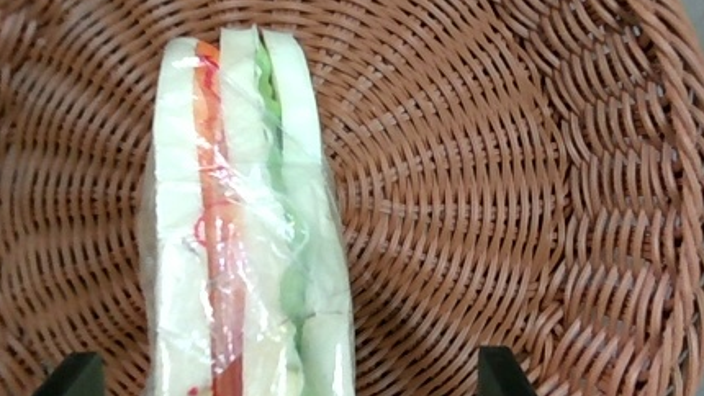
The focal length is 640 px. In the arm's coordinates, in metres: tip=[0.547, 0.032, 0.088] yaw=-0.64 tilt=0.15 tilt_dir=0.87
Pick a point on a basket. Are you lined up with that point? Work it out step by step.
Basket: pixel (519, 103)
Going straight down, the gripper lands at: (286, 328)
Error right in the image ≈ 0.086 m
Error up in the image ≈ 0.059 m
Image right, in the arm's axes = (cos(yaw), sin(yaw)) = (cos(-0.64), sin(-0.64)) = (0.802, -0.597)
Image up, in the arm's axes = (-sin(yaw), cos(yaw)) = (0.597, 0.802)
Move = error right × image right + error up × image up = 0.086 × (0.802, -0.597) + 0.059 × (0.597, 0.802) = (0.104, -0.004) m
New position = tip + move = (0.547, 0.032) + (0.104, -0.004) = (0.651, 0.028) m
Distance to move = √(0.104² + (-0.004)²) = 0.104 m
Lined up (within 0.02 m)? 0.104 ≥ 0.02, so no
